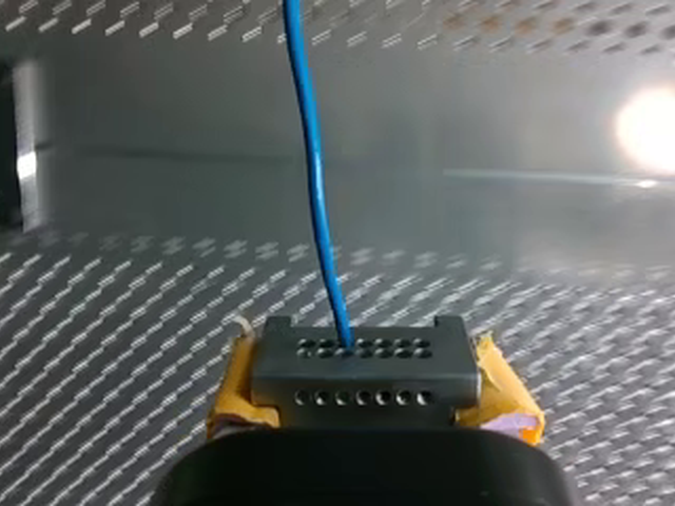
Query: Camera distance of pixel (581, 68) in cm? Answer in a sentence.
Result: Relative to the camera, pixel (581, 68) sits at a depth of 35.5 centimetres.
Query: Camera distance of pixel (17, 93) in cm? Answer in a sentence.
Result: Relative to the camera, pixel (17, 93) sits at a depth of 38.4 centimetres.
Query: Camera distance of pixel (254, 26) in cm? Answer in a sentence.
Result: Relative to the camera, pixel (254, 26) sits at a depth of 36.6 centimetres.
Query: Camera distance of pixel (336, 51) in cm? Answer in a sentence.
Result: Relative to the camera, pixel (336, 51) sits at a depth of 36.5 centimetres.
Query: Camera distance of pixel (55, 235) in cm? Answer in a sentence.
Result: Relative to the camera, pixel (55, 235) sits at a depth of 40.9 centimetres.
Query: Camera distance of pixel (20, 68) in cm? Answer in a sentence.
Result: Relative to the camera, pixel (20, 68) sits at a depth of 38.3 centimetres.
Query: From where this photo was taken, how far away is pixel (572, 110) in cm? Answer in a sentence.
Result: Pixel (572, 110) sits 36.1 centimetres from the camera.
